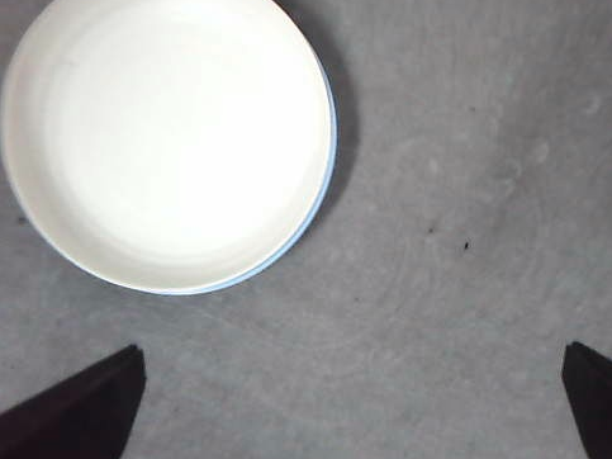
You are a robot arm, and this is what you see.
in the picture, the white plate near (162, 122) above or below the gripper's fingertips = above
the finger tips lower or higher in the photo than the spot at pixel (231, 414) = higher
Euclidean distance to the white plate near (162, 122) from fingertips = 29.5 cm
